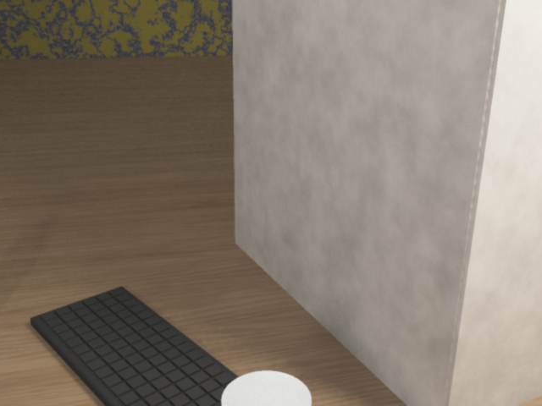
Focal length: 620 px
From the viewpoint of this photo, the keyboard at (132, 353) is 72.6 centimeters away.
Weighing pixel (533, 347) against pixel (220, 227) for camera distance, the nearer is pixel (533, 347).
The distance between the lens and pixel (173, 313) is 83.9 centimeters.
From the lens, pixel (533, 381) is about 66.5 centimeters away.
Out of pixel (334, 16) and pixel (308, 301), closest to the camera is pixel (334, 16).
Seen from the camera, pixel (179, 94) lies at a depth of 217.7 centimeters.
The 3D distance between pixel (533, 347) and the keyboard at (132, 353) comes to 44.5 centimeters.
